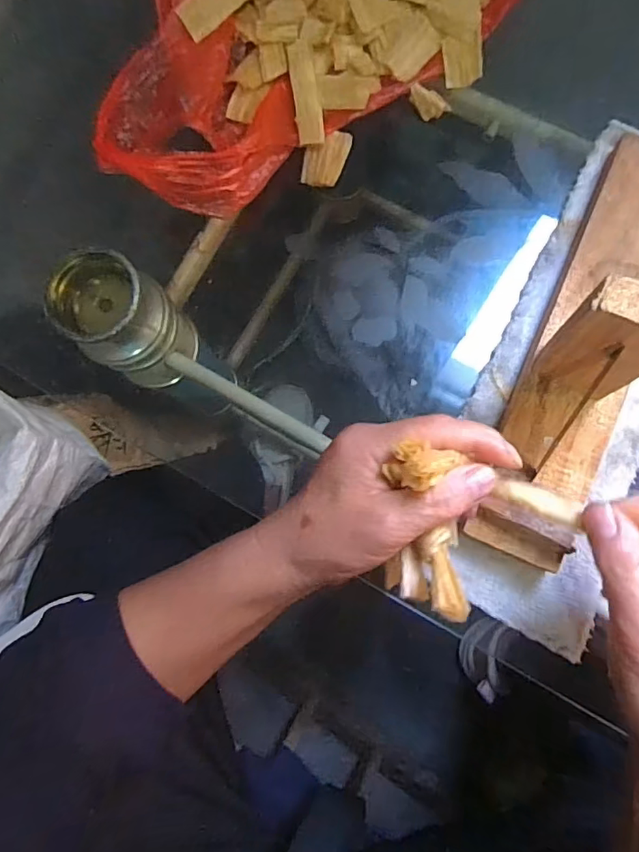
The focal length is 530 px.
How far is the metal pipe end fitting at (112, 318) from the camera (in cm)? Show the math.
Edges: (54, 271), (182, 376)
True size: about 13.8 cm
Size in pixels = sqrt((182 - 54)^2 + (376 - 271)^2) = 166 px
Depth = focal length * true size / size in pixels = 530 * 13.8 / 166 = 44.1 cm
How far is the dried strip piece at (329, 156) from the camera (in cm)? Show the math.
Edges: (332, 132), (332, 187)
True size: about 3.9 cm
Size in pixels = 187 - 132 = 55 px
Depth = focal length * true size / size in pixels = 530 * 3.9 / 55 = 37.6 cm
